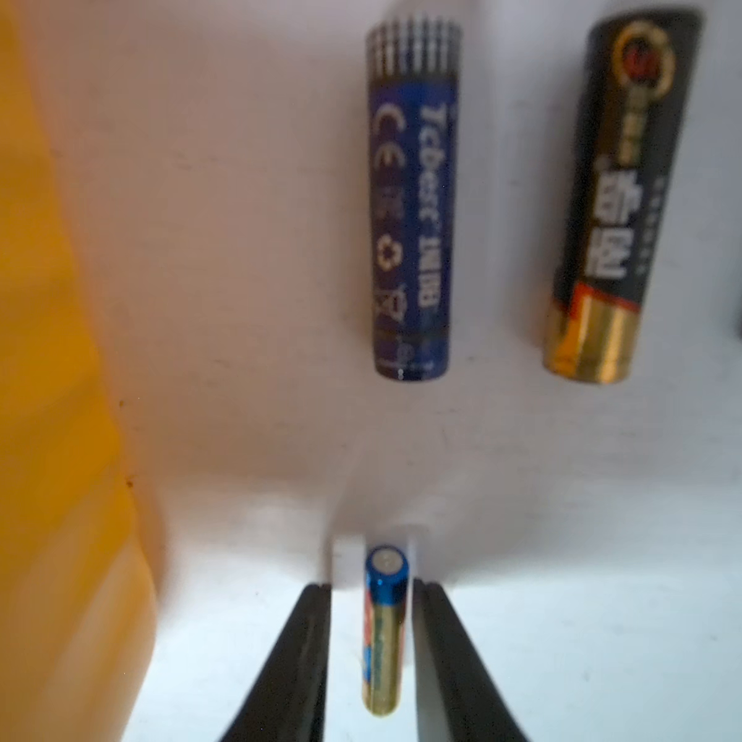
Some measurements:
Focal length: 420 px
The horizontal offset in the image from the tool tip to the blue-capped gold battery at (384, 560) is 0.4cm right.
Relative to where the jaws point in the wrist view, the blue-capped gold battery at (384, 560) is 0.9cm up.
